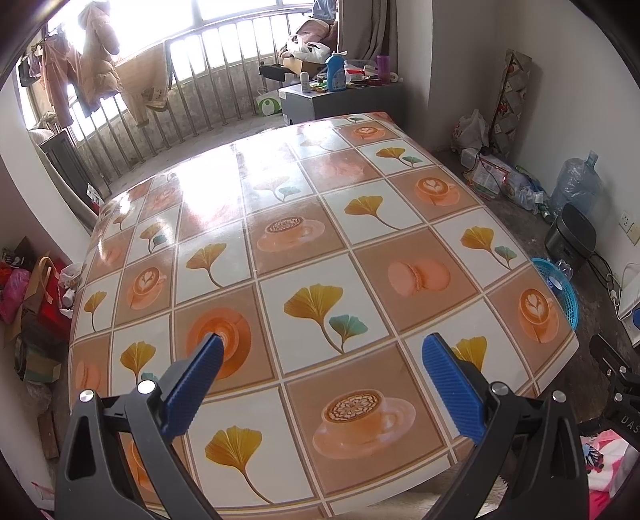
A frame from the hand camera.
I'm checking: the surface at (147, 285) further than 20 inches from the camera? No
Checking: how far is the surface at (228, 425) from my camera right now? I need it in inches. Approx. 6.0 inches
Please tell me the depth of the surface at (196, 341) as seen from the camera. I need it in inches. Approx. 7.7 inches
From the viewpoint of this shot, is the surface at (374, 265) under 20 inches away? Yes
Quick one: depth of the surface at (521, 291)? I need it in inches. Approx. 7.3 inches
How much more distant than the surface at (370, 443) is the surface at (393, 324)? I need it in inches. Approx. 2.1 inches
